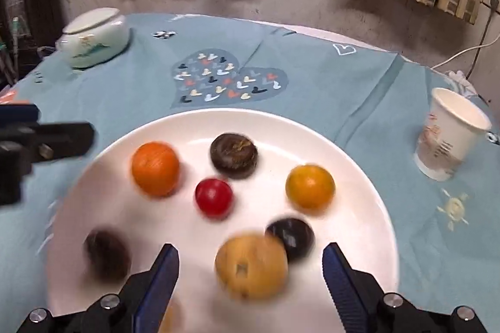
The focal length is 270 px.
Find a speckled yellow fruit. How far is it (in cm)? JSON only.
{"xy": [252, 268], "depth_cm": 15.0}
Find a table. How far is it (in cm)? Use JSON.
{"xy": [343, 79], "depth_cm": 34.8}
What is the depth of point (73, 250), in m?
0.165
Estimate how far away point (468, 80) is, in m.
0.707
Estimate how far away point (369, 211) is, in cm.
18.9
